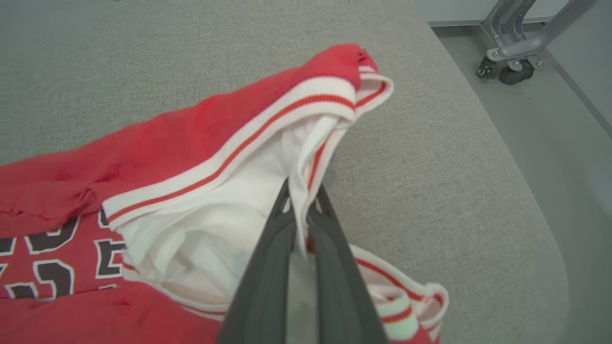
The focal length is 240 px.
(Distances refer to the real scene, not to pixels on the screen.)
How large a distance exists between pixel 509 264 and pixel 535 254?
0.085 feet

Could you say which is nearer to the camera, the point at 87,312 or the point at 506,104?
the point at 87,312

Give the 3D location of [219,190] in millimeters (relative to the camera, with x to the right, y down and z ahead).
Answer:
(-51, 13, 138)

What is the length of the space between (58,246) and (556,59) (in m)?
1.232

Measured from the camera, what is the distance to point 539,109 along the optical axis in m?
0.699

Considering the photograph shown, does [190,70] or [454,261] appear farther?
[190,70]

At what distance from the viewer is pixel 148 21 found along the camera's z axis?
0.258 m

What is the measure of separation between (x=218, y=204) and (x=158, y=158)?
66mm

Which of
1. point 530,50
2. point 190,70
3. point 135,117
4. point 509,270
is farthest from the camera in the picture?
point 530,50

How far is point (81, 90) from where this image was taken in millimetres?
211

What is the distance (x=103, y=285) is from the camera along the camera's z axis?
0.145m

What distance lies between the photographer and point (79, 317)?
132 millimetres

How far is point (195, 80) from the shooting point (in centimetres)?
21.9

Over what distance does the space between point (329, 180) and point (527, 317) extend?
176 mm

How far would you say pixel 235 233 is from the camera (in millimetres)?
127

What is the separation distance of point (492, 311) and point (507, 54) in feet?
2.708

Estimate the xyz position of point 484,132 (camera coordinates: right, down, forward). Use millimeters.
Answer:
(168, -35, 216)

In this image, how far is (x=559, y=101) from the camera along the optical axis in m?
0.709

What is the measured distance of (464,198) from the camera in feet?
0.622

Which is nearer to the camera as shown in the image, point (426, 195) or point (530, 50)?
point (426, 195)

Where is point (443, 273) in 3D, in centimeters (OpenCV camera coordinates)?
(10.2, 7.7, 17.0)

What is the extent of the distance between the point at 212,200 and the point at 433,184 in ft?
0.559

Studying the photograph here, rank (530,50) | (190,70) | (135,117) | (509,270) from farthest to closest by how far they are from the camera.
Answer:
(530,50), (190,70), (135,117), (509,270)
